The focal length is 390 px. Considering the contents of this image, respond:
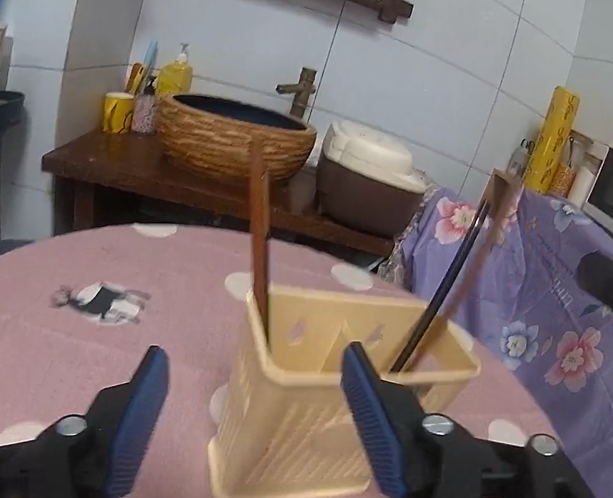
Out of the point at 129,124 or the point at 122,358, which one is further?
the point at 129,124

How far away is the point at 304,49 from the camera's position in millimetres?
1052

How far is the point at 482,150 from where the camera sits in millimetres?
1248

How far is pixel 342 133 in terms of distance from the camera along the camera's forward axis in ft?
2.50

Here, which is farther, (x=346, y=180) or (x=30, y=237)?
(x=30, y=237)

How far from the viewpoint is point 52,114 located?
27.00 inches

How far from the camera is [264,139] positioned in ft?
2.46

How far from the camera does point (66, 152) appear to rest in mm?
719

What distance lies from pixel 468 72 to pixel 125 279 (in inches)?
47.81

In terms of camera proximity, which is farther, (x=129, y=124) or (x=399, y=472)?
(x=129, y=124)

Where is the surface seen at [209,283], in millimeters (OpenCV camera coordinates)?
(-123, 44, 476)

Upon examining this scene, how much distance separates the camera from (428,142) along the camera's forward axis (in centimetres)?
122.2

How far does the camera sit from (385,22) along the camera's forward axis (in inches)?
40.48

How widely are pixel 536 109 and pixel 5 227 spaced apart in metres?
1.78

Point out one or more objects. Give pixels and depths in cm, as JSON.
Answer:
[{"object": "holder", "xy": [316, 421], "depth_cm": 19.3}]

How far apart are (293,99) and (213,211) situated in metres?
0.52

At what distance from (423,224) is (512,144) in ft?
2.29

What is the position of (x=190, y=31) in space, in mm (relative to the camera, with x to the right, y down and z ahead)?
(-329, -662, 987)
